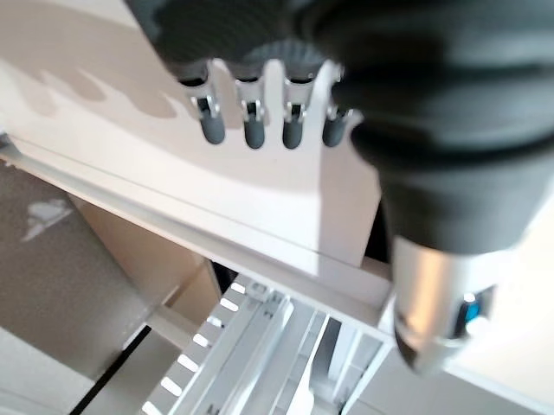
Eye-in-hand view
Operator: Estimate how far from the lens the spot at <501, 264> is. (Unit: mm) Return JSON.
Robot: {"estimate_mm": 62}
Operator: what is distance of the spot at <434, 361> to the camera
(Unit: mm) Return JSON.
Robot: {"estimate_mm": 83}
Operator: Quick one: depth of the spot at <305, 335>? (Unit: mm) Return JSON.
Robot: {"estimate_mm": 364}
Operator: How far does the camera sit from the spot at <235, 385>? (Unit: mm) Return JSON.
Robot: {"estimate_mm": 313}
